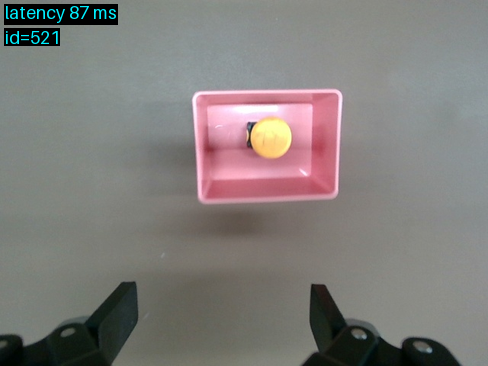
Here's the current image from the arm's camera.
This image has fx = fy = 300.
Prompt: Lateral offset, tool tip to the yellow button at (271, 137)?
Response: 35 millimeters right

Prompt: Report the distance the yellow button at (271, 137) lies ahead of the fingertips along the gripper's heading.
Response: 122 millimeters

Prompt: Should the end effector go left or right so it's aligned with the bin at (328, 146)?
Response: right

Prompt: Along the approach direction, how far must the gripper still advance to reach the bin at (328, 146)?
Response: 169 millimeters

